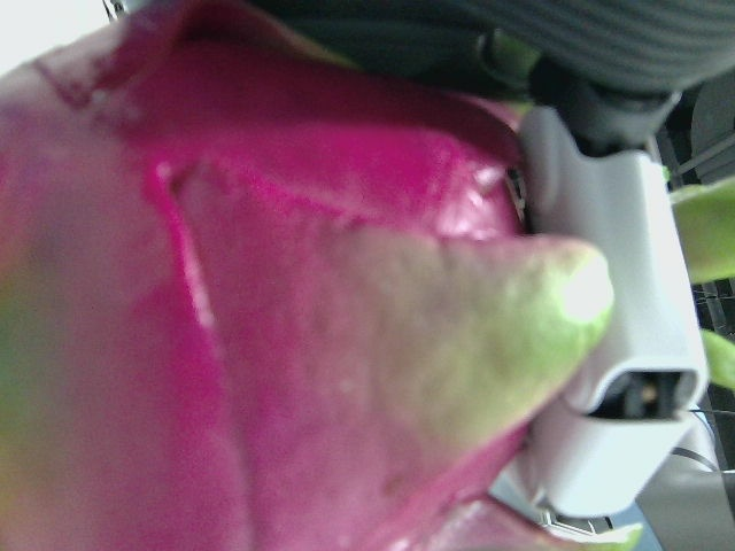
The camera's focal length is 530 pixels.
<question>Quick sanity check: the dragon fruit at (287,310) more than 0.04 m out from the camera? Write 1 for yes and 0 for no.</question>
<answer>1</answer>
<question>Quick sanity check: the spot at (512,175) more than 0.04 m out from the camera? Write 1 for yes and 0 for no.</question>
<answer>1</answer>
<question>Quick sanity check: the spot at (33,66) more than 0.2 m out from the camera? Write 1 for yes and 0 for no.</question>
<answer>0</answer>
